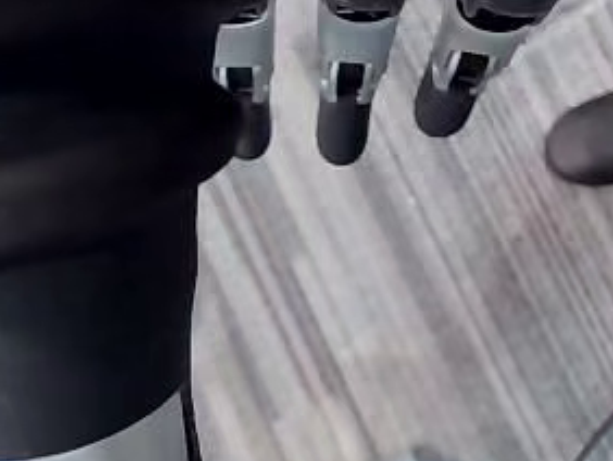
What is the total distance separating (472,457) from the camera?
554mm

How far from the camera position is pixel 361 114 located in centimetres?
16.7

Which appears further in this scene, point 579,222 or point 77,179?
point 579,222

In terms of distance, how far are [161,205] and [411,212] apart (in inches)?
21.32

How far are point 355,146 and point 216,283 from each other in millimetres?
514

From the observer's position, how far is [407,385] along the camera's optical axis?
58.3cm

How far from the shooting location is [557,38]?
21.33 inches

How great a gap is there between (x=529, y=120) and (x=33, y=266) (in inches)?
21.43

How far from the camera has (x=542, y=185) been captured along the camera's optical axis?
1.786 ft

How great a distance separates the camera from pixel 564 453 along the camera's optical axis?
1.721 ft

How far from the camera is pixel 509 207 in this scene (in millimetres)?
554

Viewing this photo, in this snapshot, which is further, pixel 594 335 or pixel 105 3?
pixel 594 335

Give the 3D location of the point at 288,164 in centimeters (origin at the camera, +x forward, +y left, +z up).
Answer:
(63.9, 1.8, 6.2)

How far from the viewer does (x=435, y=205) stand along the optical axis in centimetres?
58.0

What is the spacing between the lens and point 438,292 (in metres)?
0.576

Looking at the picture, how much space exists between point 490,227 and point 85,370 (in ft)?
1.747

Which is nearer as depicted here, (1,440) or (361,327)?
(1,440)

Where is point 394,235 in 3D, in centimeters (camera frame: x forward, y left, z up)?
(59.4, -7.9, -0.6)

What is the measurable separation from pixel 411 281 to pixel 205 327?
226 millimetres

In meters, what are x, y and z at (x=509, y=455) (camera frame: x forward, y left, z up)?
(0.542, -0.170, -0.188)

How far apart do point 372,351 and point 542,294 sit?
154 millimetres
